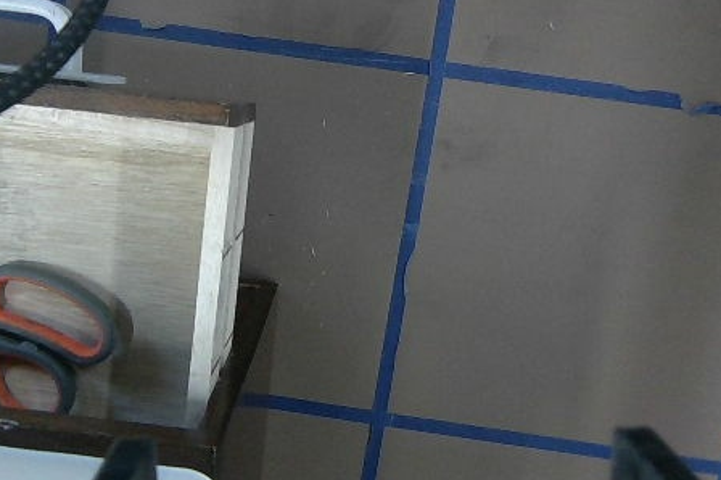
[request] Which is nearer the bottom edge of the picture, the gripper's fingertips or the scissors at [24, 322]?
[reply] The gripper's fingertips are nearer the bottom of the picture than the scissors at [24, 322].
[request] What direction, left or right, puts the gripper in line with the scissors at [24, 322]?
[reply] Going by the photo, left.
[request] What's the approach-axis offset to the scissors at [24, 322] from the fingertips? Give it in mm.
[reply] Estimated 204 mm.
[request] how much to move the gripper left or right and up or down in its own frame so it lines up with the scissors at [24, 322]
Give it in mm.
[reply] Move 161 mm left and 36 mm down.
